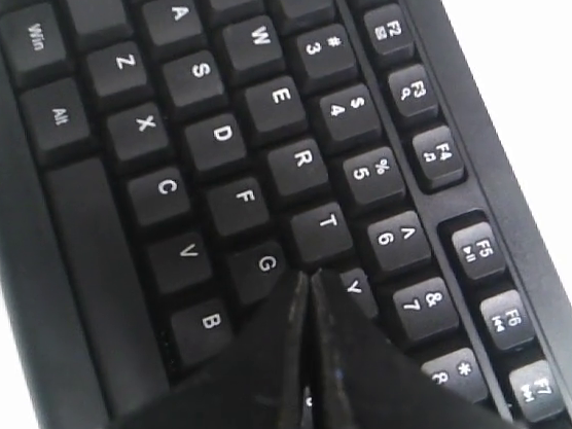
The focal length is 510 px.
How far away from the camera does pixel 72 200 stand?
0.458ft

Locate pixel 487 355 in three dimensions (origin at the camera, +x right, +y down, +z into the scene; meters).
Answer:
(0.053, 0.037, 0.135)

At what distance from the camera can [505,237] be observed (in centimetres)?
13.9

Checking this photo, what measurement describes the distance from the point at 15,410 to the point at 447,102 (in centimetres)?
15.1

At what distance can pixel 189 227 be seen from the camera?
0.455 feet

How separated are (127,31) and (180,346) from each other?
0.088 meters

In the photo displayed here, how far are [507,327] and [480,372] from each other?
1.4cm

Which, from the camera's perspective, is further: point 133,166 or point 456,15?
point 456,15

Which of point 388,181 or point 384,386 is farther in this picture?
point 388,181

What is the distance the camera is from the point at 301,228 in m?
0.137

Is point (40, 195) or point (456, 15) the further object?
point (456, 15)

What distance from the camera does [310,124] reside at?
0.470ft

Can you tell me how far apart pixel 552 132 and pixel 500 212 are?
44 mm

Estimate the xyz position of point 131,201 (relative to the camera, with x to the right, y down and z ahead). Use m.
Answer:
(-0.042, -0.004, 0.139)

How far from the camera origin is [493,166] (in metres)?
0.141

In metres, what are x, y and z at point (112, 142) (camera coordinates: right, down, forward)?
(-0.047, -0.020, 0.140)

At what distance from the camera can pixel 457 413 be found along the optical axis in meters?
0.060

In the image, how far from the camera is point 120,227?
0.454 feet

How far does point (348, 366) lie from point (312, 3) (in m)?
0.108

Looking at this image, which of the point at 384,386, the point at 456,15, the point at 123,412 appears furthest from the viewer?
the point at 456,15

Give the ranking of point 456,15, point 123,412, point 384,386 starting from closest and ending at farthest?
point 384,386
point 123,412
point 456,15

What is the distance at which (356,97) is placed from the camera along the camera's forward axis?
140 mm

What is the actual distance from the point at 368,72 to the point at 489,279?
0.218 ft
